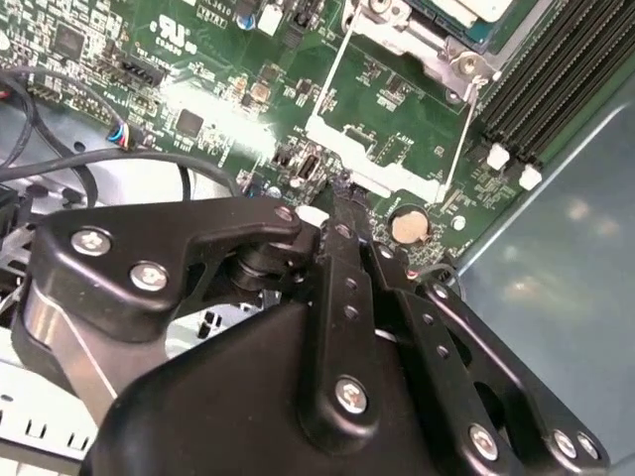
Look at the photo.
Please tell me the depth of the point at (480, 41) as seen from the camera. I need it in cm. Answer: 16.2
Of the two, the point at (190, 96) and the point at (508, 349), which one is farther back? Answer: point at (190, 96)
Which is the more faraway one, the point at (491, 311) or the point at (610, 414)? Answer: point at (610, 414)
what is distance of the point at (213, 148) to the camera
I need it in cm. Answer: 19.3
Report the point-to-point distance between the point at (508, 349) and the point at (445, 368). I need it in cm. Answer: 3.6
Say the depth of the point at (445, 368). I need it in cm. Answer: 8.1
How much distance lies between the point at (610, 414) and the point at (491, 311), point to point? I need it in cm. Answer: 16.0
